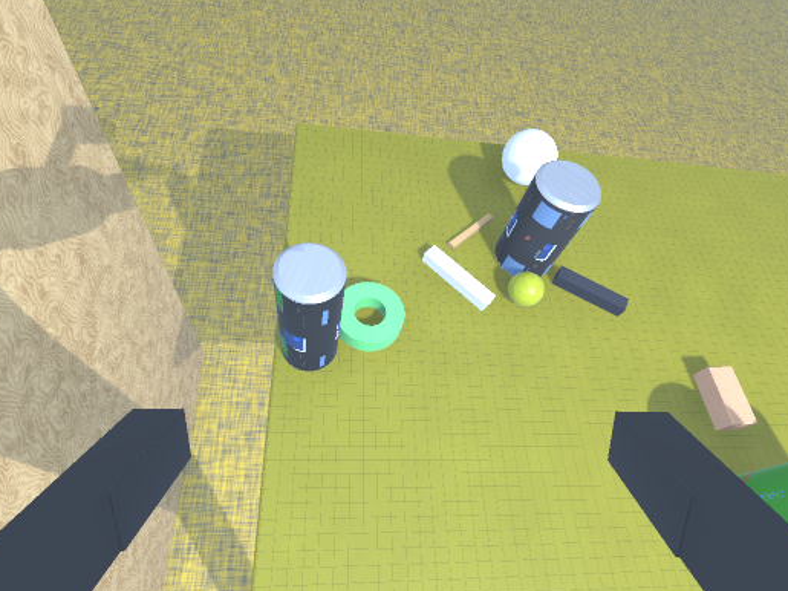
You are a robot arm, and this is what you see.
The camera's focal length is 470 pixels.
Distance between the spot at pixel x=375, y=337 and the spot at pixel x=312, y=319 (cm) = 10.9
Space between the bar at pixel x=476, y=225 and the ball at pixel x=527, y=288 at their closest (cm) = 7.4
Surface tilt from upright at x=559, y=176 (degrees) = 90
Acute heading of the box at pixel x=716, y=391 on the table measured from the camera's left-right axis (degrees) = 85
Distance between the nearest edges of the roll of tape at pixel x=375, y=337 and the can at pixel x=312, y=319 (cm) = 0.5
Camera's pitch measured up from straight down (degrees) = 33
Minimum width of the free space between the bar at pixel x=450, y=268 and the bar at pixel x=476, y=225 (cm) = 2.1
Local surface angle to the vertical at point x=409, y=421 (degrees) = 90
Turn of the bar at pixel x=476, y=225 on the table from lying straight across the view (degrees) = 44
